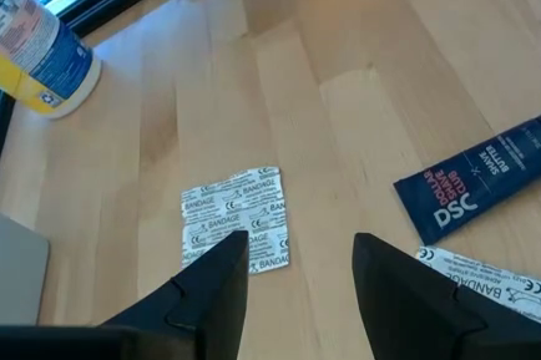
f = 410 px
Q: Approach-axis distance from fingertips to the tube located at column 449, row 193, please.
A: approximately 121mm
Q: In the direction the gripper is pointing, how far off is the silvery bandage packet located at column 227, row 206?
A: approximately 196mm
Q: How much left-right adjustment before the fingers are lined up with the silvery bandage packet located at column 227, row 206?
A: left by 39mm
Q: Is the target, the tube located at column 449, row 193, left or right of where the fingers are?
A: right
